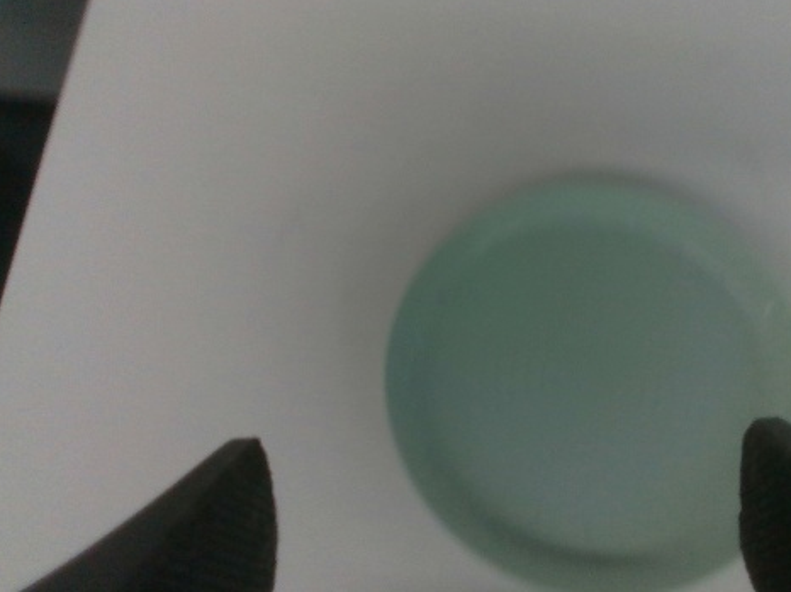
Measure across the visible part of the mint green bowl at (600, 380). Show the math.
True span ≈ 19.6 cm
Edges: (490, 560), (696, 205)
Span in pixels = √((696 − 490)² + (560 − 205)²) = 410 px
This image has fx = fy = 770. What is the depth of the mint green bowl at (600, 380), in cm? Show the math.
Distance = focal length × true span ÷ span in pixels = 770 × 19.6 ÷ 410 = 36.8 cm
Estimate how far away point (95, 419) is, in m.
0.337
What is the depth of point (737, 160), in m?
0.393
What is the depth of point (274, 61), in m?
0.393
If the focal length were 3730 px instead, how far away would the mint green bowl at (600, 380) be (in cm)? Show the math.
Distance = focal length × true span ÷ span in pixels = 3730 × 19.6 ÷ 410 = 178.3 cm
